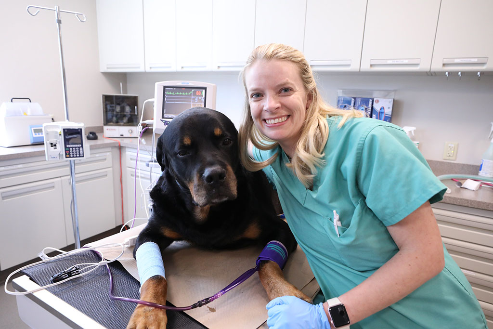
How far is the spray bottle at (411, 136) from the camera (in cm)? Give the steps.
Opposite edges: (402, 127), (418, 148)
Physical size ~ 19.5 cm
Size in the image = sqrt((418 - 402)**2 + (148 - 127)**2) = 26 px
Focal length ~ 300 px
Distance = focal length * physical size / size in the image = 300 * 19.5 / 26 = 225.0 cm
